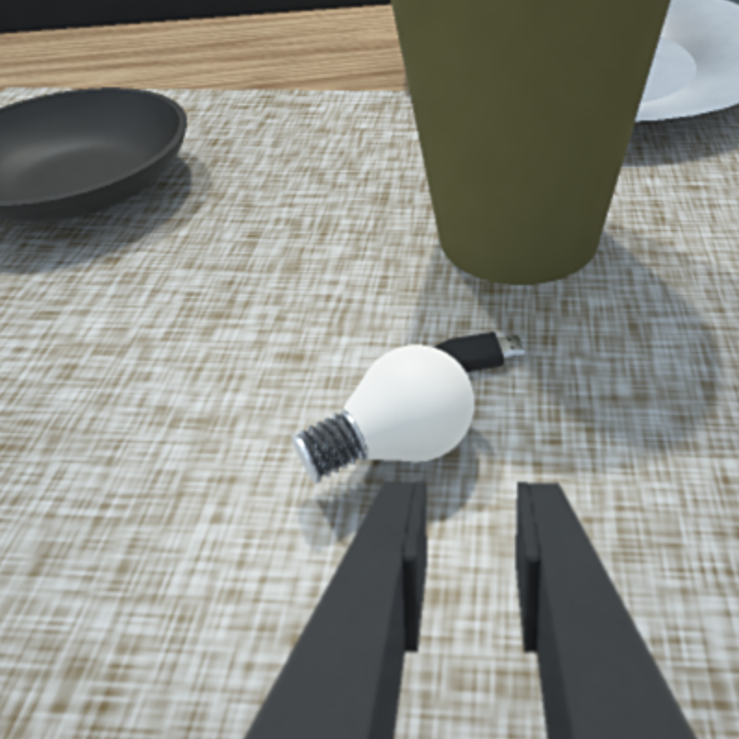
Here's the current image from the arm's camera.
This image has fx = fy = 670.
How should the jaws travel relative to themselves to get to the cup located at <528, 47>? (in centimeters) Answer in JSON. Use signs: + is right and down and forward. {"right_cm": 1.4, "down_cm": -8.7, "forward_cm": 7.7}
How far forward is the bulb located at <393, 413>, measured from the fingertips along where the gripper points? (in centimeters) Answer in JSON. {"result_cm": 4.3}
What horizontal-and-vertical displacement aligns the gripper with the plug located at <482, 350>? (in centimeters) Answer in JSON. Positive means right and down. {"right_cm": 0.3, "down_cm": -0.5}
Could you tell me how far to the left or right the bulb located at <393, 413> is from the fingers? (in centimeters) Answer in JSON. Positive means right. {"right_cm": -1.9}
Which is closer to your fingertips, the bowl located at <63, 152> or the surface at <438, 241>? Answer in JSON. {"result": "surface at <438, 241>"}
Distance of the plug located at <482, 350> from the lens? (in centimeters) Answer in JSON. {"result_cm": 20.0}
